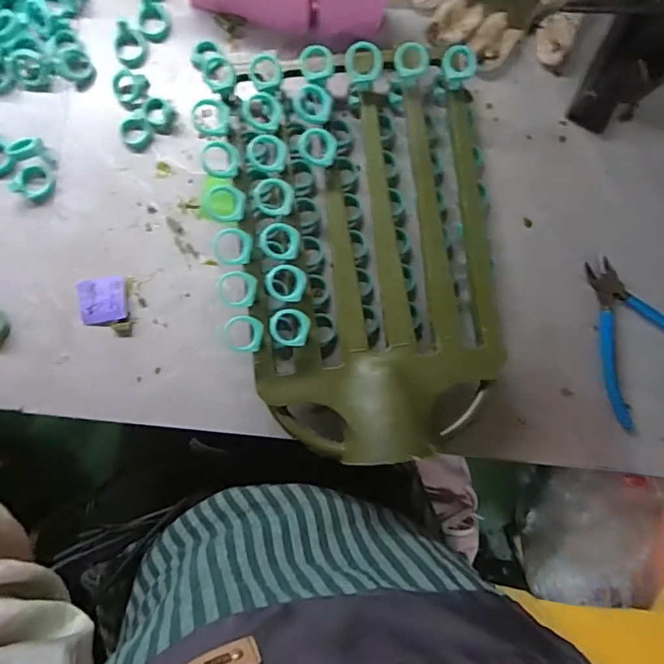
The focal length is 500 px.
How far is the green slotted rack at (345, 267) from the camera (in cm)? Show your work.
Edge pixels: (357, 52), (402, 462)
Actual size ≈ 33.6 cm
Size in pixels = sqrt((402 - 357)^2 + (462 - 52)^2) = 412 px
Depth = focal length * actual size / size in pixels = 500 * 33.6 / 412 = 40.8 cm
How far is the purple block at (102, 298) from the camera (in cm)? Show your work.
Edge pixels: (77, 301), (127, 301)
Actual size ≈ 4.2 cm
Size in pixels = 127 - 77 = 50 px
Depth = focal length * actual size / size in pixels = 500 * 4.2 / 50 = 42.0 cm
